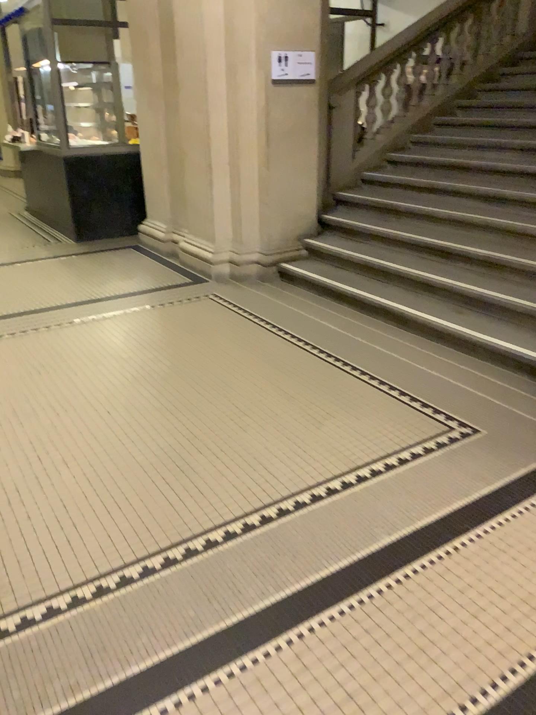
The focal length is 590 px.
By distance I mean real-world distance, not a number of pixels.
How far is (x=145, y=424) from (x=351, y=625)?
4.97 ft

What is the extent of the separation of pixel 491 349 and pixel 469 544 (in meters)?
1.78

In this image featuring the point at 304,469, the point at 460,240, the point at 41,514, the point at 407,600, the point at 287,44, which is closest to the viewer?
the point at 407,600

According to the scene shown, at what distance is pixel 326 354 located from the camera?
3.73 metres

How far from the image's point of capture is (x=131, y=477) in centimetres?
252

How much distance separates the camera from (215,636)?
177 centimetres

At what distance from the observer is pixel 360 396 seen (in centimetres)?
321

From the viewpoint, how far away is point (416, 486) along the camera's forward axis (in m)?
2.44

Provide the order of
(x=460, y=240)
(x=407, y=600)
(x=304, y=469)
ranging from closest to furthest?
(x=407, y=600), (x=304, y=469), (x=460, y=240)

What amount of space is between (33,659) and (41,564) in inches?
15.6

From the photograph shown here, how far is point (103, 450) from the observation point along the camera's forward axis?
2732 millimetres

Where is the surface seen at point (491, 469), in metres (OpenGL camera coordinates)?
(0.96, -0.51, -2.54)

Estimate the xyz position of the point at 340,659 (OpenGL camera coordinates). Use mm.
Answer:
(209, -877, -1684)

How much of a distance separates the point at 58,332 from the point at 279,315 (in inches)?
61.9

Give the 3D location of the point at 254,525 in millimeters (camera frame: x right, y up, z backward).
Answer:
(-48, -657, -2227)

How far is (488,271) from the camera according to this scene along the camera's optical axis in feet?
14.0

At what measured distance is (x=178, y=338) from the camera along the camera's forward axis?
13.2 feet

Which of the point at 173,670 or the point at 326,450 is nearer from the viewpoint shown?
the point at 173,670

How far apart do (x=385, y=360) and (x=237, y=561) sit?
1.90m

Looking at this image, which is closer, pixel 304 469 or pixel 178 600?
pixel 178 600

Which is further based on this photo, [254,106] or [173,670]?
[254,106]

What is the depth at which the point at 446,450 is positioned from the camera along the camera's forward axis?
106 inches

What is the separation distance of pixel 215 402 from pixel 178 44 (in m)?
3.39
